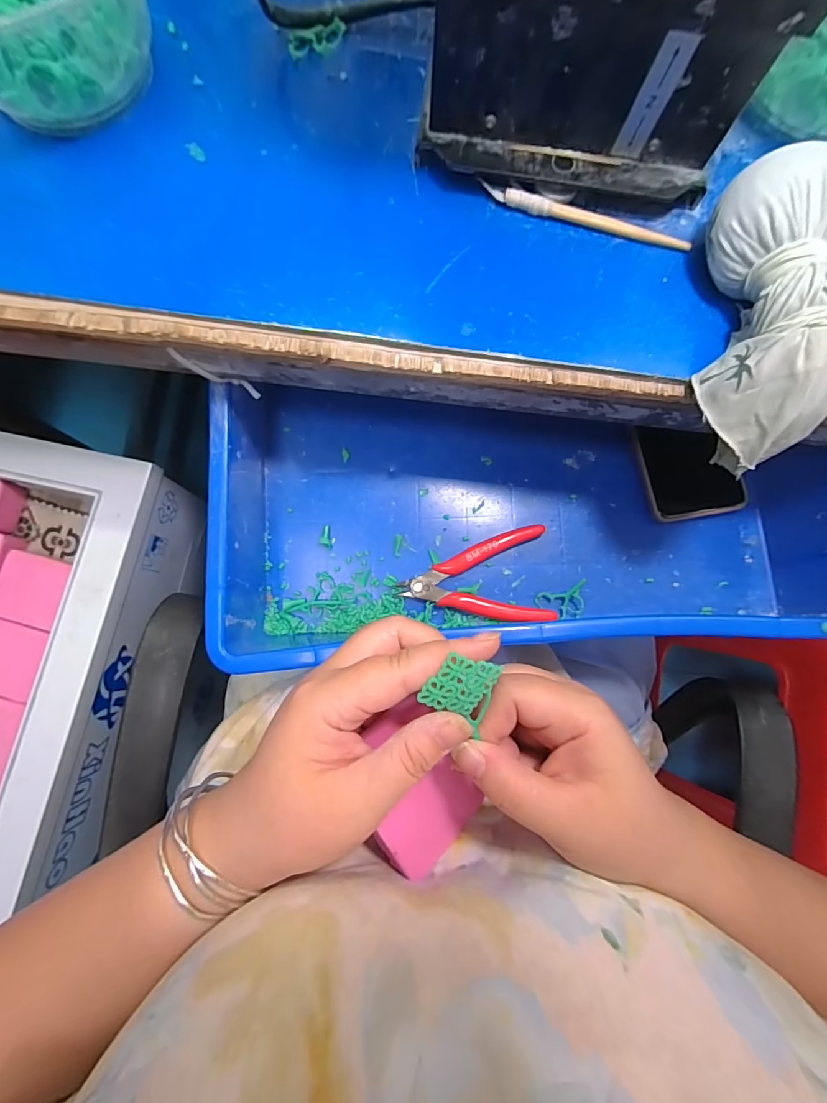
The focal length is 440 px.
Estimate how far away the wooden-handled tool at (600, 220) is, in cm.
24.4
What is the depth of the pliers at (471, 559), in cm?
34.9
